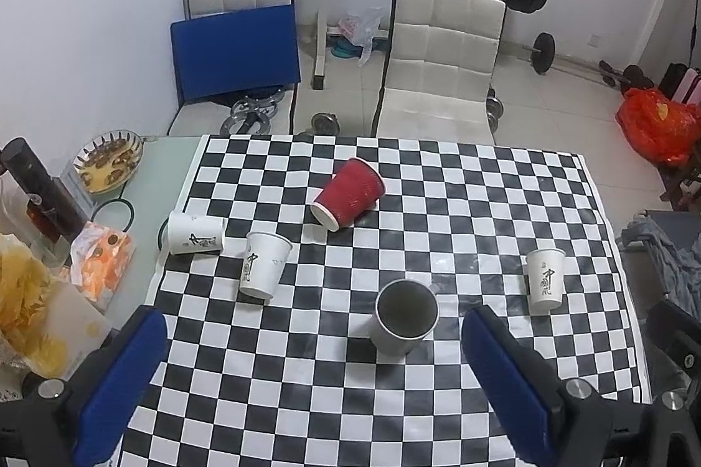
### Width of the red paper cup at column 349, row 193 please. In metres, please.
Roughly 0.079 metres

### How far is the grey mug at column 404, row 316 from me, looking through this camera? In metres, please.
Roughly 0.502 metres

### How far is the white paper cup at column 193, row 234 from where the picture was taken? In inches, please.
Roughly 23.3 inches

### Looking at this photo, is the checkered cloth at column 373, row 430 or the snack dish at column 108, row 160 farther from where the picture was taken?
The snack dish

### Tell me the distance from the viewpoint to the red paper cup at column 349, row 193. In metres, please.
Roughly 0.625 metres

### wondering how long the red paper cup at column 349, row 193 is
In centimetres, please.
Roughly 12.7 centimetres

